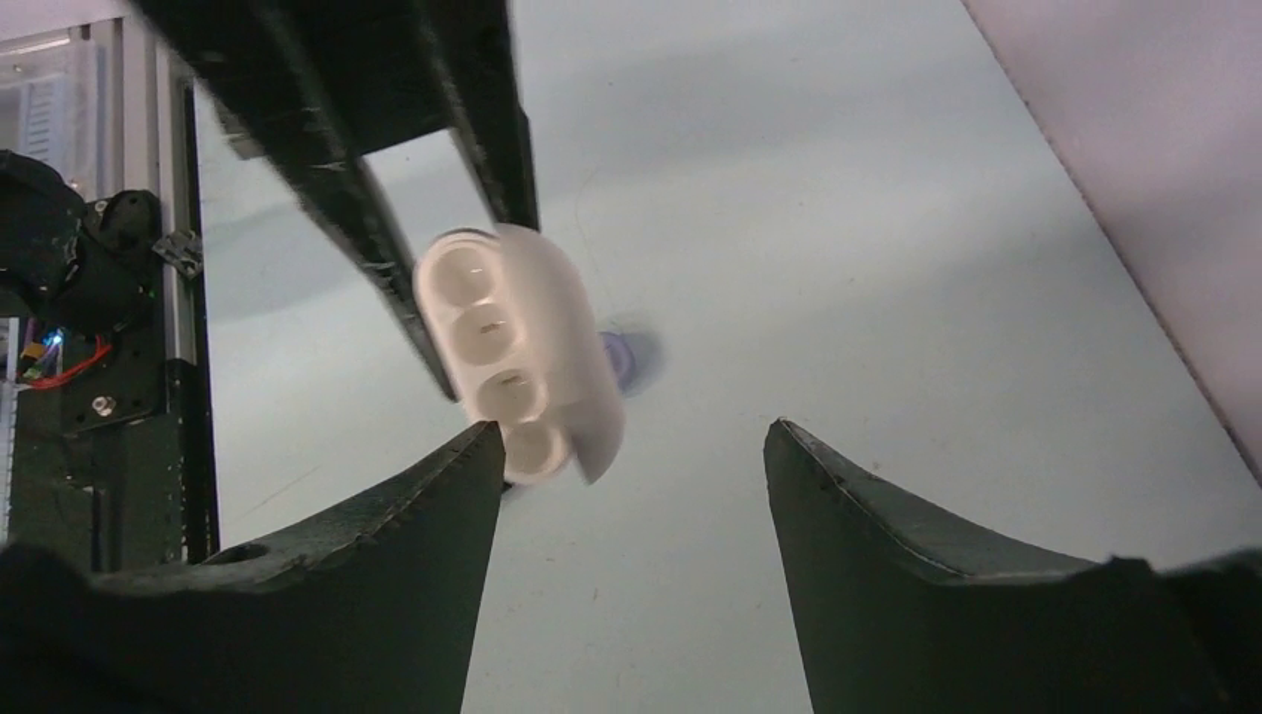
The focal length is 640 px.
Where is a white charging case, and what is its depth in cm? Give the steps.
Location: (502, 296)
Edge pixels: (474, 229), (568, 462)
Span in the image = sqrt((568 - 474)^2 + (462 - 229)^2) = 251 px
Actual span ≈ 5.9 cm
Distance = focal length * actual span / span in the image = 640 * 5.9 / 251 = 15.0 cm
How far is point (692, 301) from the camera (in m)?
0.493
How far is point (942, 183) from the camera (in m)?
0.527
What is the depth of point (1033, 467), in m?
0.445
